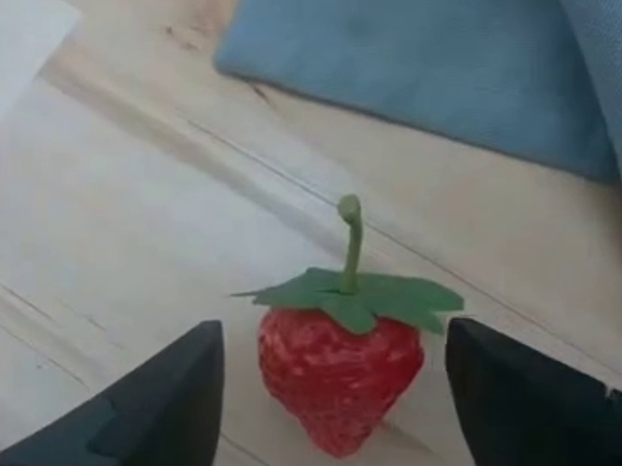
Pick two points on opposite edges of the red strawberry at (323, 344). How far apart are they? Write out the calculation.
Real span ≈ 3.3 cm
Edges: (274, 396), (389, 275)
Span in the image = √((389 − 274)² + (396 − 275)²) = 167 px
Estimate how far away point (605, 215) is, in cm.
12.5
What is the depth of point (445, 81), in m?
0.13
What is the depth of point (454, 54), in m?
0.13
